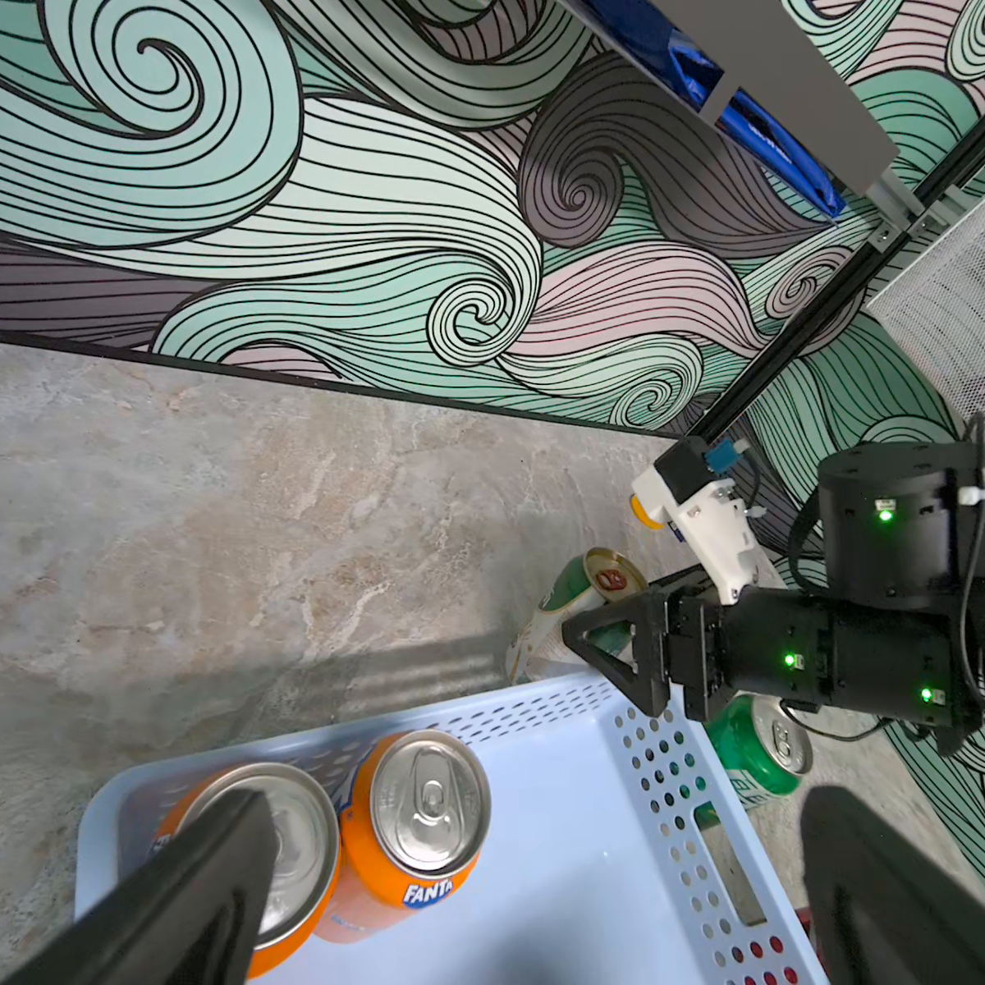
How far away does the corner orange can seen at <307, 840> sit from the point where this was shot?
0.200 meters, roughly.
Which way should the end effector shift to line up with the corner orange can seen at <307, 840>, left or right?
Left for the corner orange can seen at <307, 840>.
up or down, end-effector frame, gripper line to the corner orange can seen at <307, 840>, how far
About 0.105 meters down.
